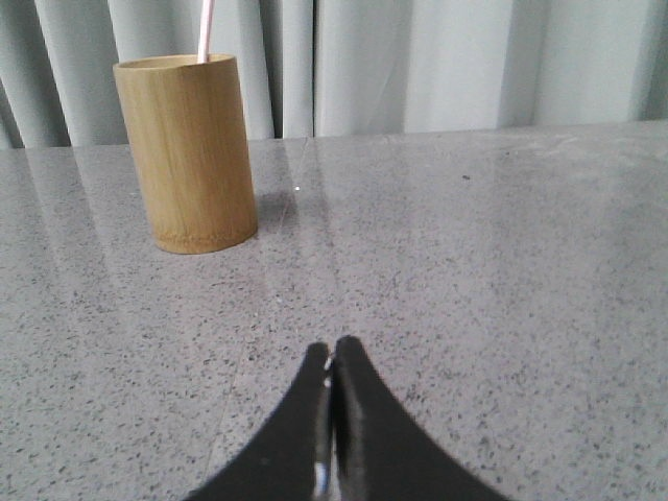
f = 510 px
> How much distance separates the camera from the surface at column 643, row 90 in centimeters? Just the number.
64.0
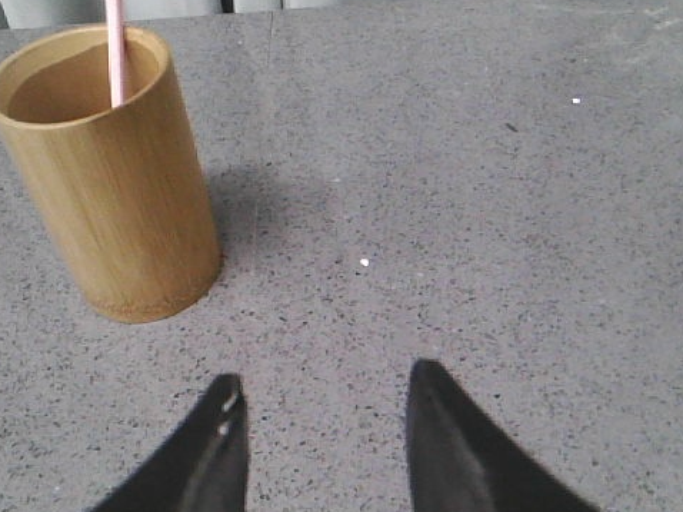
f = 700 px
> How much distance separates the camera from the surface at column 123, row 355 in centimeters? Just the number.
35.3
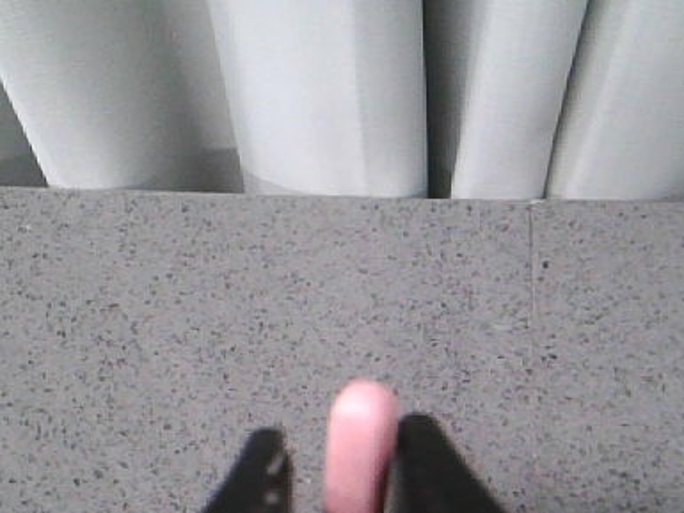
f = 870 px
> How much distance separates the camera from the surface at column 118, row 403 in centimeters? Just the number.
34.4
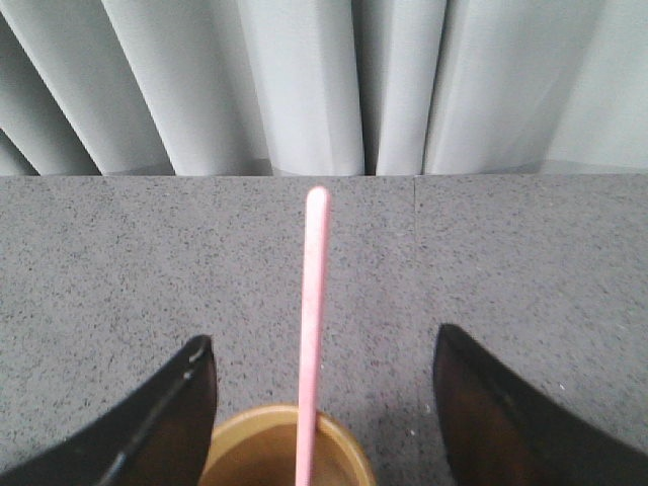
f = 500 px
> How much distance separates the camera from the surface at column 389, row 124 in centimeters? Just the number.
41.5
